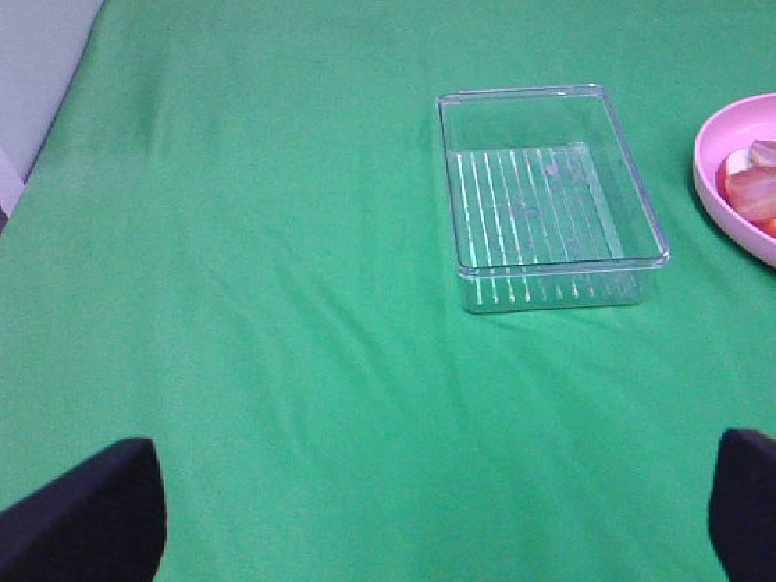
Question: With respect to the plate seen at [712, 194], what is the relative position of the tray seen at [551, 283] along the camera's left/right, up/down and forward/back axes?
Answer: Left 0.120 m, down 0.064 m and back 0.033 m.

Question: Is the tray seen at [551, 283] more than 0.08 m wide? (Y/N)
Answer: Y.

